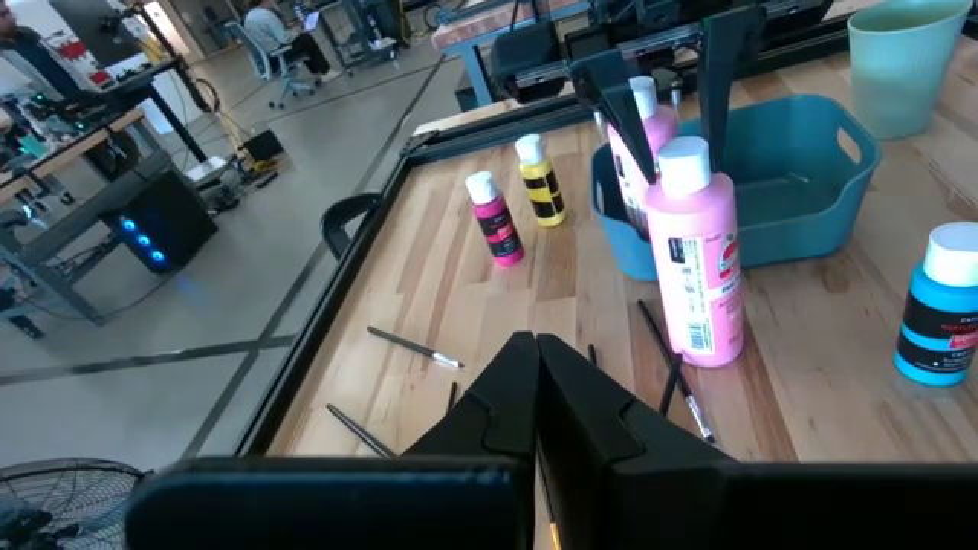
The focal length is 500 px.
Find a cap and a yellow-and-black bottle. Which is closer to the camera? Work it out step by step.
Cap: pixel (952, 246), depth: about 23.9 cm
Yellow-and-black bottle: pixel (538, 174), depth: about 51.0 cm
Depths: 23.9 < 51.0
Closer: cap
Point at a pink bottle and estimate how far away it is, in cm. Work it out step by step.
Location: (691, 203)
Endpoints: (654, 255), (737, 248)
Apparent span = sqrt((737 - 654)^2 + (255 - 248)^2) = 83 px
Real span: about 4.7 cm
Depth = focal length * real span / apparent span = 500 * 4.7 / 83 = 28.3 cm
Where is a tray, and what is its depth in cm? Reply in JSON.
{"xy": [789, 165], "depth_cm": 45.9}
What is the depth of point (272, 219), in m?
3.270
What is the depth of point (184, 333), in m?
2.463
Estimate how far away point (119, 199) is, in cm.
295.2
